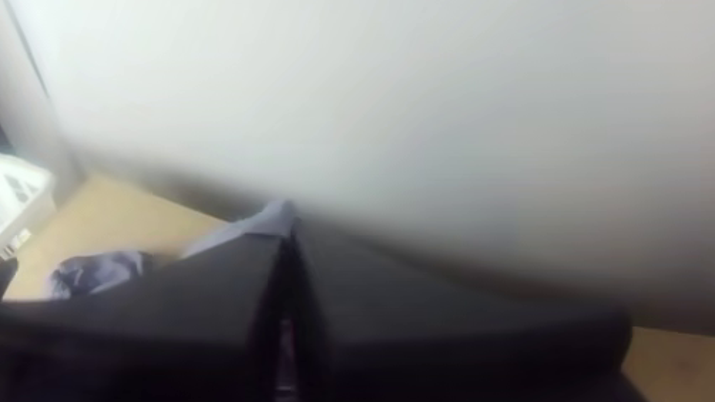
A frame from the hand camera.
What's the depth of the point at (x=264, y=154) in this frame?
28.4 inches.
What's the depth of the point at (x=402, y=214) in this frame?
26.7 inches.
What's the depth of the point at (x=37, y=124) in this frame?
43.3 inches.
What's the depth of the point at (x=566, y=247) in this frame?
23.2 inches.
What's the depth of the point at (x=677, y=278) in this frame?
21.6 inches.
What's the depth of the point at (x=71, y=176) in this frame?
47.0 inches.
